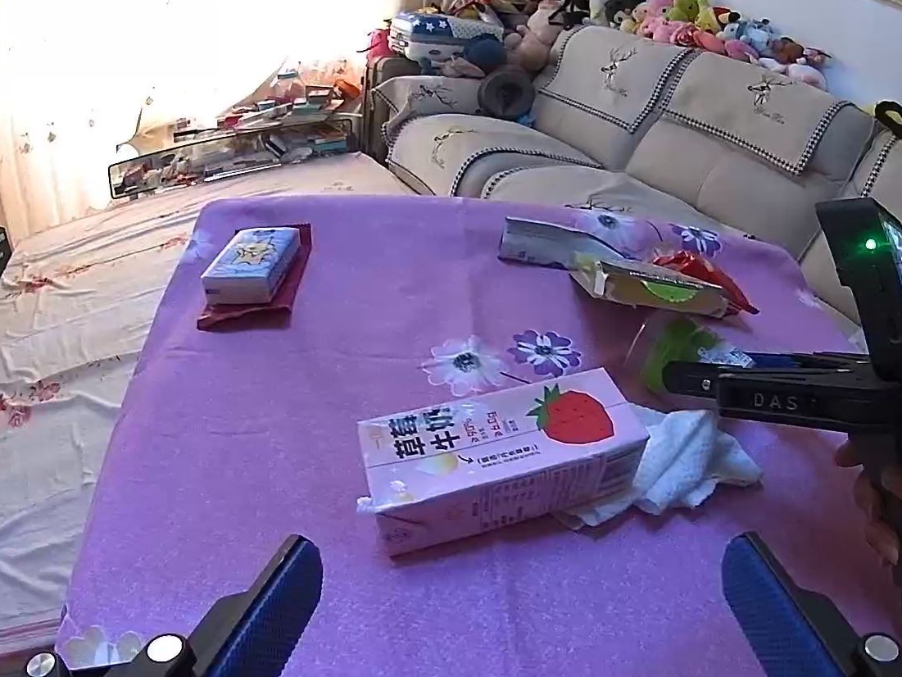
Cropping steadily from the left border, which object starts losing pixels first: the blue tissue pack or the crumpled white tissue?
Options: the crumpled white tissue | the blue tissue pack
the blue tissue pack
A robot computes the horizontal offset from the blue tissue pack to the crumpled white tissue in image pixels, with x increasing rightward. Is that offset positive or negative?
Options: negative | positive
positive
